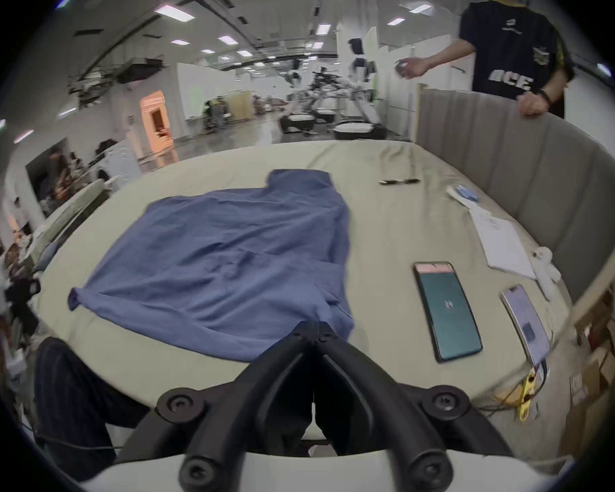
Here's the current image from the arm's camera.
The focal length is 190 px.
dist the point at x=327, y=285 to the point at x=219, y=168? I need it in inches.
Somewhere around 29 inches.
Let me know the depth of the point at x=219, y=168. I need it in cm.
About 73 centimeters.
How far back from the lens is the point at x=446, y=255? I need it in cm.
Roughly 30 centimeters.
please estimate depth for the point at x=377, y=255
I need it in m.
Estimated at 0.32 meters.
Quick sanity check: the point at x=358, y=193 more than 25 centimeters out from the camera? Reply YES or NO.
YES
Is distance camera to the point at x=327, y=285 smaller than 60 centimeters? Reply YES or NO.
YES
